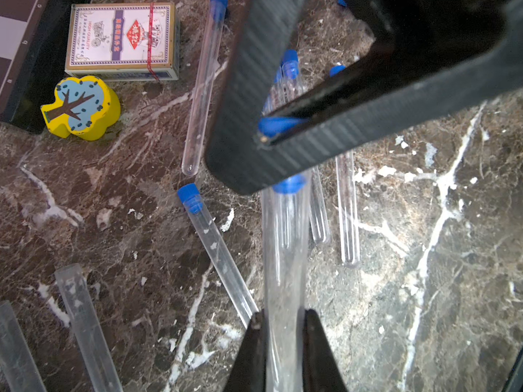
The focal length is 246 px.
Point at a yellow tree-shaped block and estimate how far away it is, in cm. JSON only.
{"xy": [81, 107], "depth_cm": 20.2}
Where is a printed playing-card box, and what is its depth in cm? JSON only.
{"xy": [120, 40], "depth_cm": 20.8}
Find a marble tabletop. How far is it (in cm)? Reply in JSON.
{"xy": [466, 273], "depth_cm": 20.3}
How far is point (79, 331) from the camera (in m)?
0.183
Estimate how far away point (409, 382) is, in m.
0.190
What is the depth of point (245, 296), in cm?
18.7
